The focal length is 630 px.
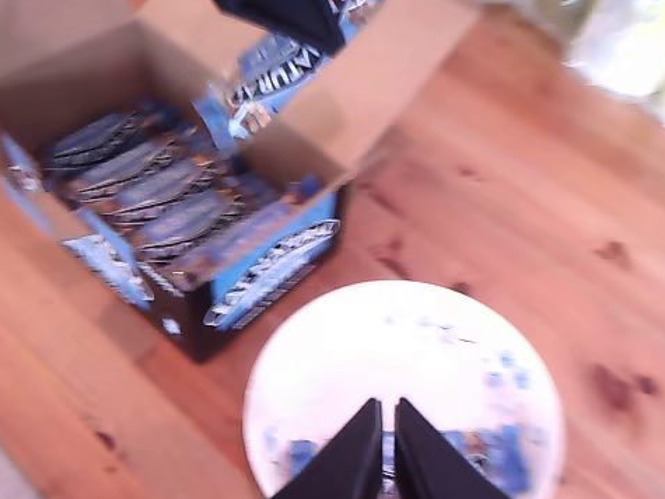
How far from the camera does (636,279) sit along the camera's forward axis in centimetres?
50.5

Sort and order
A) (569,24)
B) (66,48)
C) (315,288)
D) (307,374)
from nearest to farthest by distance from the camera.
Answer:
1. (307,374)
2. (315,288)
3. (66,48)
4. (569,24)

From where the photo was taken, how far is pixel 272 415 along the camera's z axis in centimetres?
38.9

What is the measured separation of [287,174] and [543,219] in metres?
0.226

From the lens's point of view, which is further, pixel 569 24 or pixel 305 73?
pixel 569 24

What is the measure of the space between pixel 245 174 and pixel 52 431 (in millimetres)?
236

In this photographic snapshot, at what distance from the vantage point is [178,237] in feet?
1.535

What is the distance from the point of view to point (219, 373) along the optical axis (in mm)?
428

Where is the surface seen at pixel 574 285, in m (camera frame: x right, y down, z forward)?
(0.195, 0.028, 0.497)

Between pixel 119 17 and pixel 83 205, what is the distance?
158 mm

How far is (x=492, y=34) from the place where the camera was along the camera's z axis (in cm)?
71.4

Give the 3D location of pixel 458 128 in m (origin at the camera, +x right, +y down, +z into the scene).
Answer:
(0.121, -0.116, 0.608)

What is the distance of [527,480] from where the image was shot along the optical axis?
0.364m

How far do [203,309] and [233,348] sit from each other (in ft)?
0.217

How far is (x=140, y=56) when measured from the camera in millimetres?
554

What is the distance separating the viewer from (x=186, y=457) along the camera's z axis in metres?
0.390

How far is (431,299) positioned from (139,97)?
31.5 cm

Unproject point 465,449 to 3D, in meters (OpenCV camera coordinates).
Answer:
(0.081, 0.122, 0.377)

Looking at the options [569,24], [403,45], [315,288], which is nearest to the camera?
[403,45]

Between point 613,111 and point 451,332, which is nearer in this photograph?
point 451,332

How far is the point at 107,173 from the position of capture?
0.507 m

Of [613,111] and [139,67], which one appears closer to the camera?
[139,67]

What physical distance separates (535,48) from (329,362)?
46.8 cm
